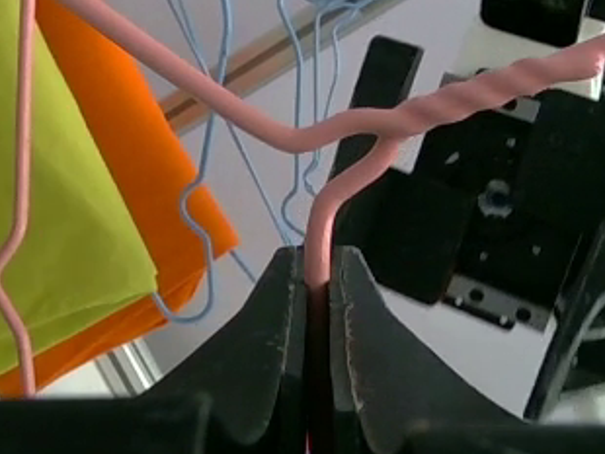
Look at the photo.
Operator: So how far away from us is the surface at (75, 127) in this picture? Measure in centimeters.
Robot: 42.2
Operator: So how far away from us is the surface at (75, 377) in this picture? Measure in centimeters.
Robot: 79.4
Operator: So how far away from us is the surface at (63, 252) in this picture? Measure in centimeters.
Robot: 42.1
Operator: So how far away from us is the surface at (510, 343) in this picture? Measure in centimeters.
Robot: 88.8
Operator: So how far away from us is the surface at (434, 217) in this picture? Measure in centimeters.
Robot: 29.9
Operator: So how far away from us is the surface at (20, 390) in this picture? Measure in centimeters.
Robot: 55.8
